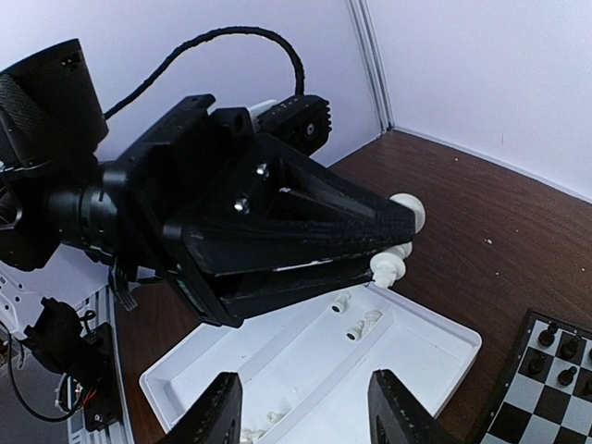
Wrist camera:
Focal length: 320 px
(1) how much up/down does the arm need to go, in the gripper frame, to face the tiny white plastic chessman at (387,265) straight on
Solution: Up by 2.9 cm
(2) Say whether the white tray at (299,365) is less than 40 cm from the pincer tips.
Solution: Yes
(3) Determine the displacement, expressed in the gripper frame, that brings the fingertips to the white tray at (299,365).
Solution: Left by 0.4 cm, down by 19.2 cm and forward by 17.0 cm
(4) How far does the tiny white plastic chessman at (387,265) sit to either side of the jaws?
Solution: Right by 2.9 cm
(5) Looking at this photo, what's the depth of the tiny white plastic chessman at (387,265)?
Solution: 10.8 cm
